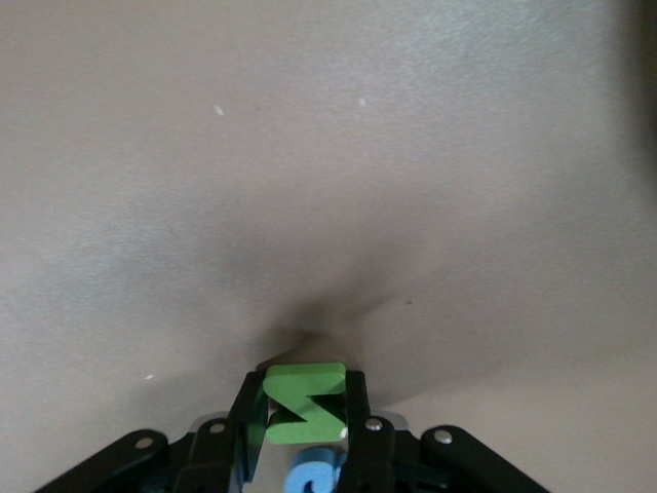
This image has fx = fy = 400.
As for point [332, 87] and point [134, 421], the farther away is point [134, 421].
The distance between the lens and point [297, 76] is 5 in.
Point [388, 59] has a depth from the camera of 5 in.
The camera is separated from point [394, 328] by 6 in.
